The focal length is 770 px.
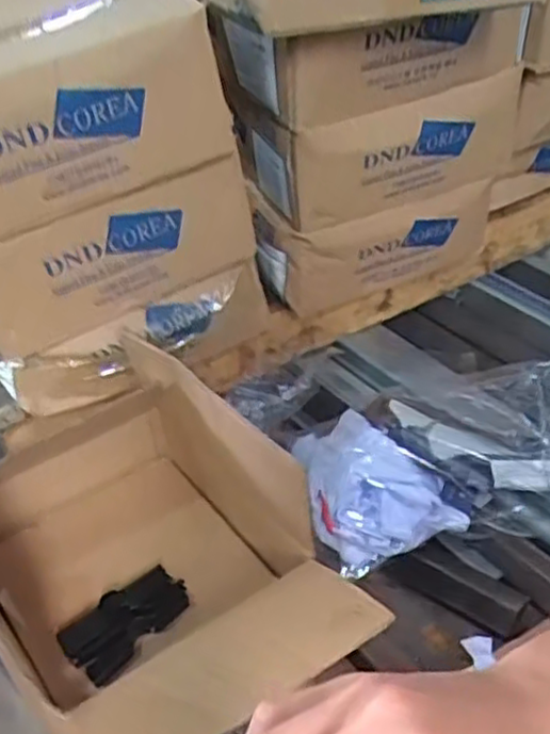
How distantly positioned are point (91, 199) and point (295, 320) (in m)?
0.365

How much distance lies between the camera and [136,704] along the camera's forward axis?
2.008ft

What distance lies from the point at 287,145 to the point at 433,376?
36.4 centimetres

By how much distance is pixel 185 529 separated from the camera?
0.938 metres

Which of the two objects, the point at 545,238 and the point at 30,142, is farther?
the point at 545,238

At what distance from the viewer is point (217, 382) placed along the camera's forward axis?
102.0cm

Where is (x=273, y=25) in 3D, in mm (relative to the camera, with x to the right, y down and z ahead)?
(-1, -303, 710)

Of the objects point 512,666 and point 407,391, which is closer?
point 512,666

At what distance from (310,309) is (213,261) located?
0.205 m

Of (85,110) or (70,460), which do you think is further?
(70,460)

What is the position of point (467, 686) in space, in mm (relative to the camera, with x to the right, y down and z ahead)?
(75, 125, 292)

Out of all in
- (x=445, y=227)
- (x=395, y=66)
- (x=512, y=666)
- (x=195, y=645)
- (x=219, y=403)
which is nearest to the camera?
(x=512, y=666)

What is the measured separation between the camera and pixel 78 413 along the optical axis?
88.9 centimetres

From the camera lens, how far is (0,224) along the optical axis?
0.710 meters

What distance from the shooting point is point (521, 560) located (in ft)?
2.777

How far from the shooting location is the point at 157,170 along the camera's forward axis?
0.753 meters

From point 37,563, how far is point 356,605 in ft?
1.350

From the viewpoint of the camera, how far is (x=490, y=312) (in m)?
1.167

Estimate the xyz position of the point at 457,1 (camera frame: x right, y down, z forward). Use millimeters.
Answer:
(168, -333, 729)

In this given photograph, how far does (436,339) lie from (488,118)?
30.5 cm

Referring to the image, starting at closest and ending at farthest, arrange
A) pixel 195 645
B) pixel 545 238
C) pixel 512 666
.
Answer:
pixel 512 666 → pixel 195 645 → pixel 545 238

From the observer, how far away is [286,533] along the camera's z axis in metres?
0.792

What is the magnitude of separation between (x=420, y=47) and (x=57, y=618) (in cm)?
72.2
